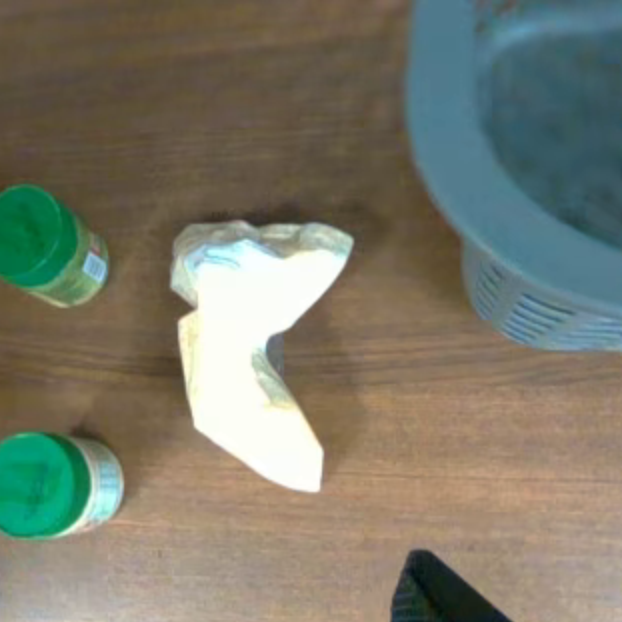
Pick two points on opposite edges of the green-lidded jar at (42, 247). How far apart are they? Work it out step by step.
Real span ≈ 6.1 cm
Endpoints: (15, 282), (71, 212)
Span in the image = √((71 − 15)² + (282 − 212)²) = 90 px
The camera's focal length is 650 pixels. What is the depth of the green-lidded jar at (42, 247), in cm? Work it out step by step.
Depth = focal length × real span ÷ span in the image = 650 × 6.1 ÷ 90 = 44.1 cm
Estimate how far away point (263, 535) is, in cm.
44.6
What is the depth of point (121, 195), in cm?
52.0
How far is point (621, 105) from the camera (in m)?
0.423
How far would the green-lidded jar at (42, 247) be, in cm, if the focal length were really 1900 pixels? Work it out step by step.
Depth = focal length × real span ÷ span in the image = 1900 × 6.1 ÷ 90 = 128.8 cm
